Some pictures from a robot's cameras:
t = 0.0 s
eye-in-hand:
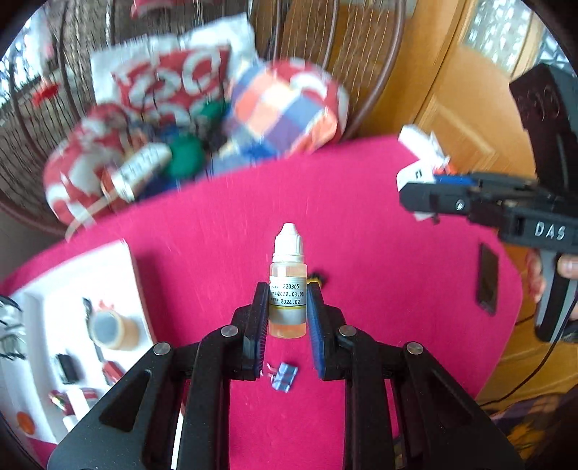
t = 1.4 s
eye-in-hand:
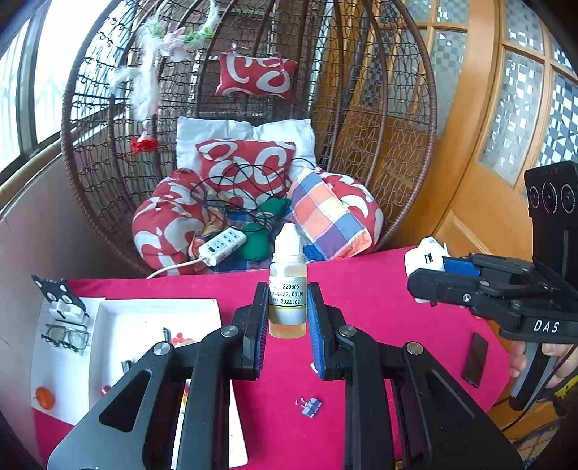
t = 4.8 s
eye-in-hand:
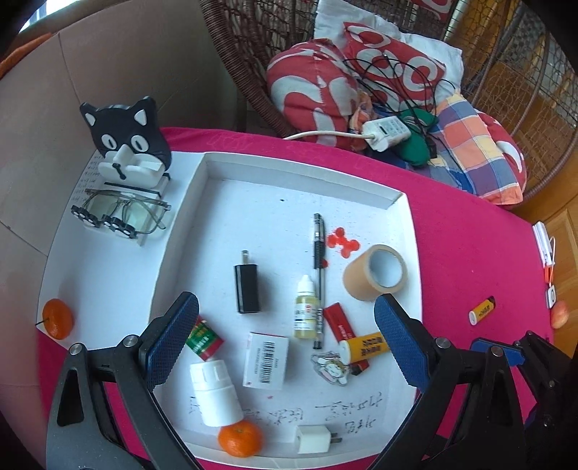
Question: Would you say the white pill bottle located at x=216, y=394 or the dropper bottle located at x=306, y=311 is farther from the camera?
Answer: The dropper bottle

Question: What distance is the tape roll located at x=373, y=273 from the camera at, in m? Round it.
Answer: 0.20 meters

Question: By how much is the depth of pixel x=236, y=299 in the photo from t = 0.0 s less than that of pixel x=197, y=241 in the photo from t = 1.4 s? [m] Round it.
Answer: 0.24 meters

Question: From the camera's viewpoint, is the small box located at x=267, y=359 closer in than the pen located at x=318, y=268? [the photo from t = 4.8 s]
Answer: Yes

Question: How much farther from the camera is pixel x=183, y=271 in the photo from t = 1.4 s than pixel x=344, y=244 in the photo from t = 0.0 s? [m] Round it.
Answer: 0.14 meters

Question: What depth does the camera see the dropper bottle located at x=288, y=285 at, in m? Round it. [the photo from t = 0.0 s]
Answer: 0.11 meters

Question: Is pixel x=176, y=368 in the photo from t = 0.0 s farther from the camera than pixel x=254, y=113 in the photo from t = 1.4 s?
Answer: No

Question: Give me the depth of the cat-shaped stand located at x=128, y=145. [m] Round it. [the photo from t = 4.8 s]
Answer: 0.19 meters

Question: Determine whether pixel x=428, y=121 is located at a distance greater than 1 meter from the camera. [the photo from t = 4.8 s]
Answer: No

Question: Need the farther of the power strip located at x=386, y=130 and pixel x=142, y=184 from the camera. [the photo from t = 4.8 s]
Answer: The power strip located at x=386, y=130

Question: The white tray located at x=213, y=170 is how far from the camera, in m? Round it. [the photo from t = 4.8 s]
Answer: 0.24 meters

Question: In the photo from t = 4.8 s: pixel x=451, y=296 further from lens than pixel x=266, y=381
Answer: Yes

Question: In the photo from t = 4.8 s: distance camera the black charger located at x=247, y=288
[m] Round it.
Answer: 0.19 meters

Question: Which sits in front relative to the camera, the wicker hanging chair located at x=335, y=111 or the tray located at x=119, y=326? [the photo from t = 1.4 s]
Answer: The tray

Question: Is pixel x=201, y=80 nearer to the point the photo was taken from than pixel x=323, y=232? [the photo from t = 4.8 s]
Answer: No

